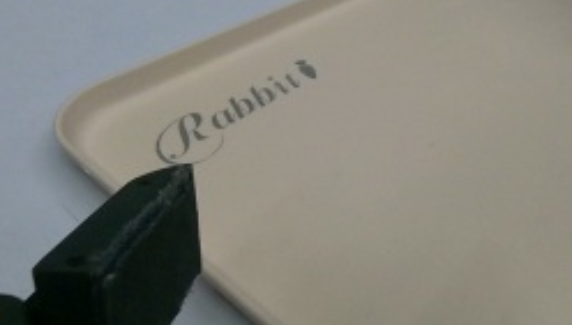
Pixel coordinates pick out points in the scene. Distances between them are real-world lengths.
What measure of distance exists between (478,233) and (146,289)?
14.8cm

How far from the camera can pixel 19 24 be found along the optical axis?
332 mm

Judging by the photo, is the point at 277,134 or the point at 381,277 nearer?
the point at 381,277

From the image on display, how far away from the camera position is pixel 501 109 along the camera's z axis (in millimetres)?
249

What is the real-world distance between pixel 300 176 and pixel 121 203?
137 millimetres

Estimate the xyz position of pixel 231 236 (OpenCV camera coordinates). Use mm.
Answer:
(-20, 28, 195)

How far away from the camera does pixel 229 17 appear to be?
13.41 inches

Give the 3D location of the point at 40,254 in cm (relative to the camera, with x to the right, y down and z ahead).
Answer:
(-9.0, 3.4, 19.7)

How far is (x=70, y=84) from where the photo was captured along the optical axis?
0.282 m

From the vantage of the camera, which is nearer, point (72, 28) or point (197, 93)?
point (197, 93)

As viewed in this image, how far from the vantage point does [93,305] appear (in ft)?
0.219

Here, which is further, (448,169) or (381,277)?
(448,169)

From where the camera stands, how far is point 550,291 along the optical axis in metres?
0.169

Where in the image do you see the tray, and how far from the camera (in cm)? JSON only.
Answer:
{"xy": [460, 162], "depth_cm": 22.1}

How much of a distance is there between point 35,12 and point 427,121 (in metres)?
0.262

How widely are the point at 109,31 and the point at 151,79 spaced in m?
0.080

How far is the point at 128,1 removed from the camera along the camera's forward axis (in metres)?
0.357

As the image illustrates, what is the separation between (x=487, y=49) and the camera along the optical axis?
29.6cm
